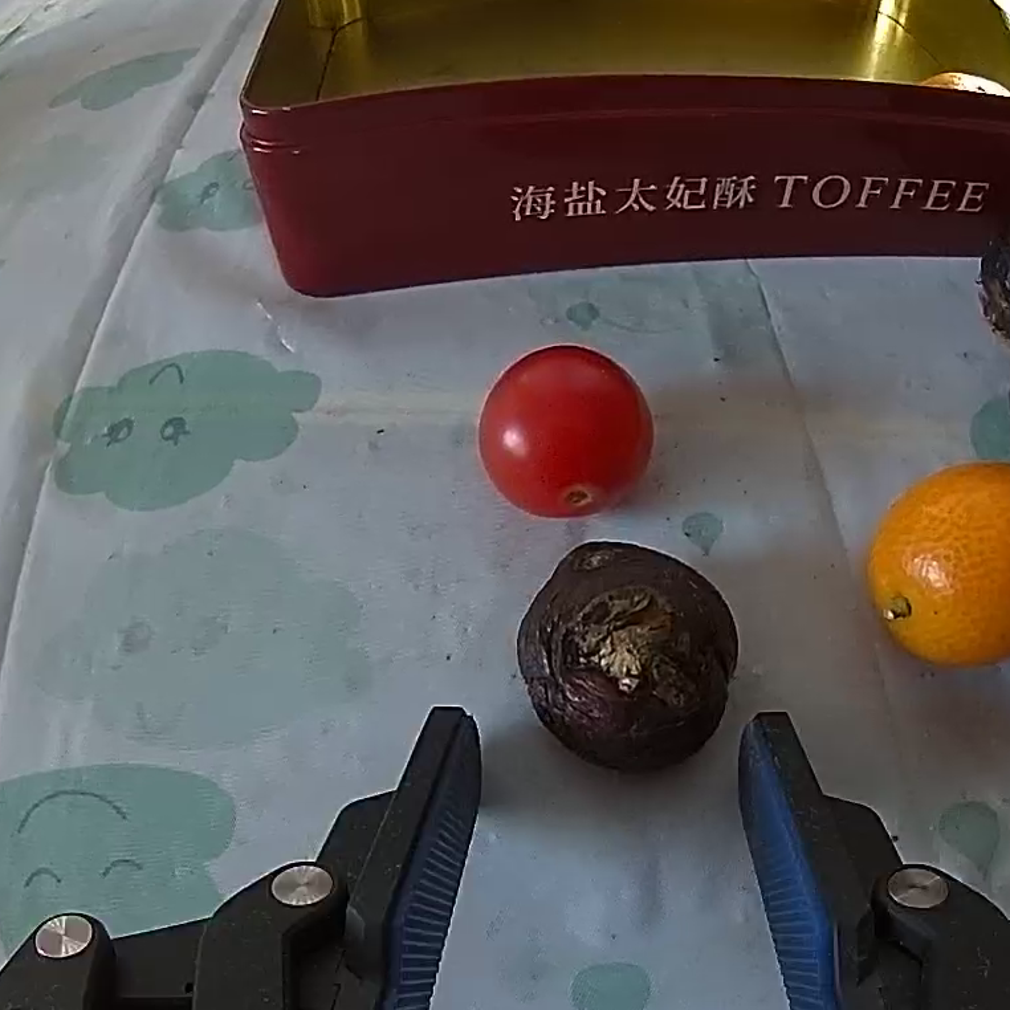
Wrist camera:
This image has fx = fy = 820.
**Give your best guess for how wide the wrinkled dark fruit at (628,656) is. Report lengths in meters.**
about 0.03 m

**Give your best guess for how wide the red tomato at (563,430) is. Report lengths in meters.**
about 0.03 m

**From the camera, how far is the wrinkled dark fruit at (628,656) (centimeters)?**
about 12 cm

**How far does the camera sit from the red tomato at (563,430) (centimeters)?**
about 13 cm

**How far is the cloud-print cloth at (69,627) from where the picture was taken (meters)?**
about 0.14 m

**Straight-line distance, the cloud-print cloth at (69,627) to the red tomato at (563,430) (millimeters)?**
about 105 mm

